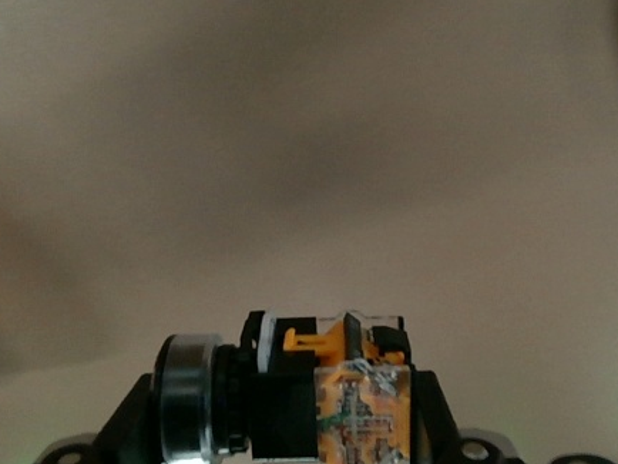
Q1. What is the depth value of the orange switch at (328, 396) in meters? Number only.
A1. 0.141

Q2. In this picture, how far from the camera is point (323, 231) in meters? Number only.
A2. 0.356

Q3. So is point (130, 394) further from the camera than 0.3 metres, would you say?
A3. No.

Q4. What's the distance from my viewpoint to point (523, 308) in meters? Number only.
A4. 0.379

